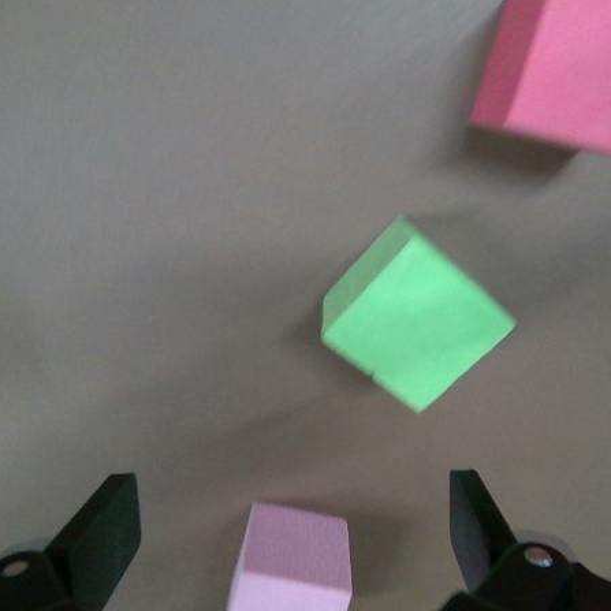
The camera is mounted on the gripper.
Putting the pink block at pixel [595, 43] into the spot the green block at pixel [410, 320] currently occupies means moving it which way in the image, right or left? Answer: left
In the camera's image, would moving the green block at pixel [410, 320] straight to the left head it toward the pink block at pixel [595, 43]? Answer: no
